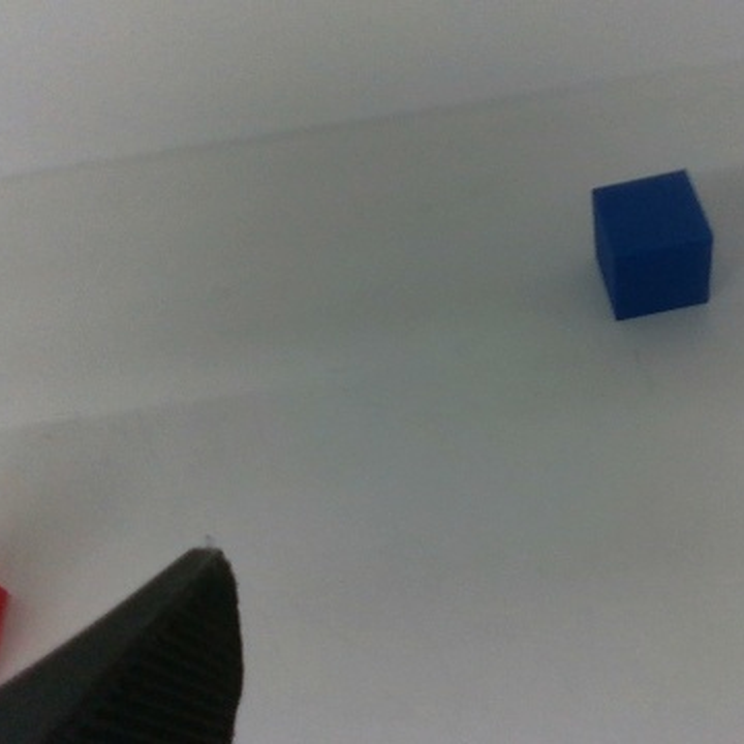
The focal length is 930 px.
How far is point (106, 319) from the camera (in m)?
0.563
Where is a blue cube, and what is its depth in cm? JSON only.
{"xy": [652, 244], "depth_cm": 46.6}
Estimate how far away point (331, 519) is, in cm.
45.8
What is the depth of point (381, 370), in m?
0.511
